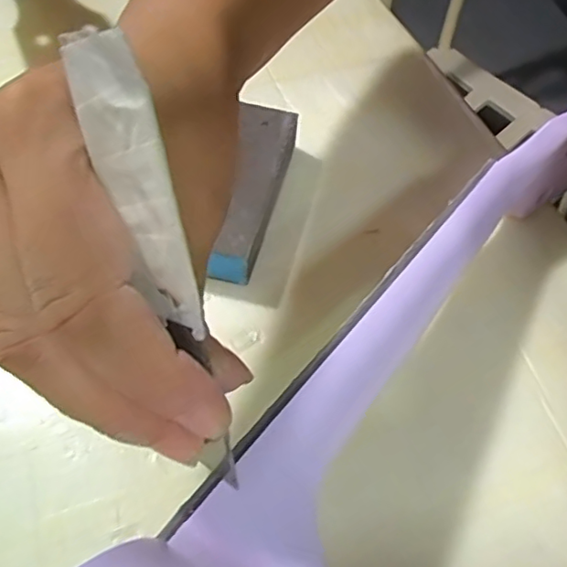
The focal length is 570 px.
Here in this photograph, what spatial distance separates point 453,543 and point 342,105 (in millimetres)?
247

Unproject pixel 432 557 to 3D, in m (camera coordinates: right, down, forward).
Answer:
(0.056, 0.103, 0.215)

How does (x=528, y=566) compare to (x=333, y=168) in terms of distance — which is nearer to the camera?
(x=528, y=566)

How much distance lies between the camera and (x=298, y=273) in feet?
0.925

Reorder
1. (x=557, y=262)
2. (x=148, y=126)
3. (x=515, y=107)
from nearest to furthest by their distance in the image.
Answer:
(x=148, y=126)
(x=557, y=262)
(x=515, y=107)

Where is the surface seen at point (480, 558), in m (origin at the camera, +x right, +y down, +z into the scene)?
(0.074, 0.104, 0.215)

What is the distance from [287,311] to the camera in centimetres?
26.9

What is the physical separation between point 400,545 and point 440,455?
0.038 meters

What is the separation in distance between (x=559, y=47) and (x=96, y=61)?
1.762m

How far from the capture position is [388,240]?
294 mm

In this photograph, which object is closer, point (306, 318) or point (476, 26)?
point (306, 318)

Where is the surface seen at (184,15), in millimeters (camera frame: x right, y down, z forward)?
(-29, -79, 167)

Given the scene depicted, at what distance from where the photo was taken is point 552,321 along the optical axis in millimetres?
274

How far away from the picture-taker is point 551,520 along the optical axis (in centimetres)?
22.3

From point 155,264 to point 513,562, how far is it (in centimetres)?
18.5

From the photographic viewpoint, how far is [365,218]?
303 millimetres

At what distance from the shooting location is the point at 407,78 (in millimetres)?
368

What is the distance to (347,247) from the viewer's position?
0.293m

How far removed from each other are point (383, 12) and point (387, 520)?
1.042 feet

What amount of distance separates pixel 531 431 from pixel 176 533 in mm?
170

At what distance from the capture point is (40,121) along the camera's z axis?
11.2cm

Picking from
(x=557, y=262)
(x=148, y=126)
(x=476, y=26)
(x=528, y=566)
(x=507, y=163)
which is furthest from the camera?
(x=476, y=26)

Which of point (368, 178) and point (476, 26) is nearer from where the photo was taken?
point (368, 178)
